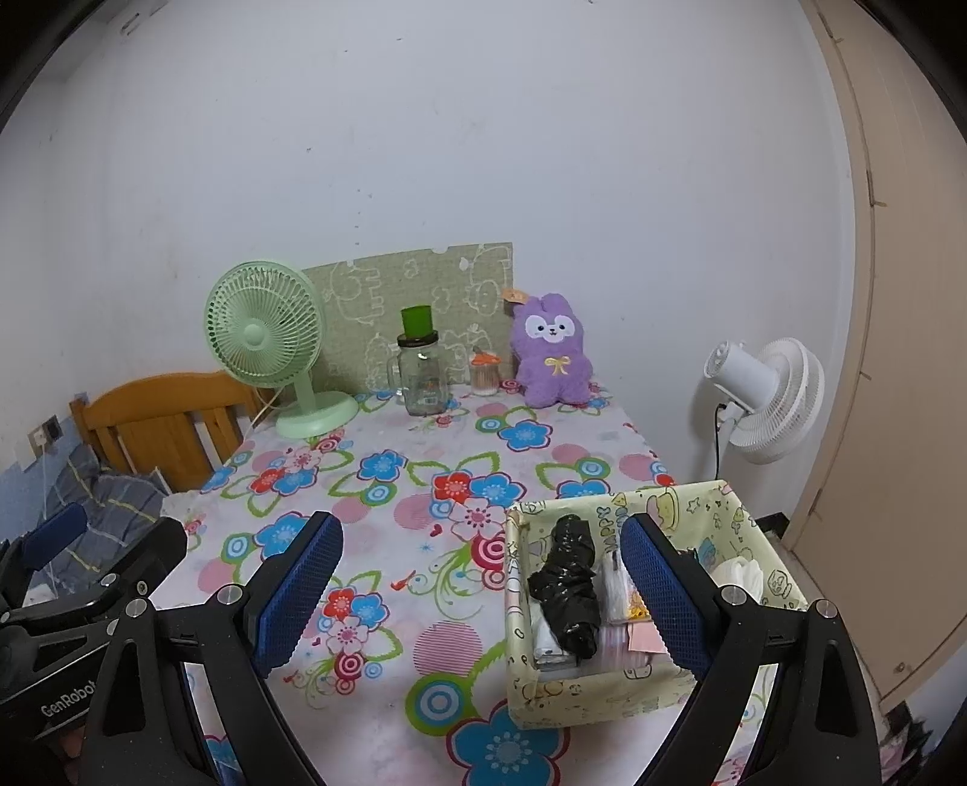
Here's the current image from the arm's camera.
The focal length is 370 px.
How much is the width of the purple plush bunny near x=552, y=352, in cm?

12.8 centimetres

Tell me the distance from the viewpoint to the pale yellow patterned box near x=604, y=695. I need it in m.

0.139 metres

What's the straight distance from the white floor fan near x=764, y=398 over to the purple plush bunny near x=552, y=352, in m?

0.464 metres

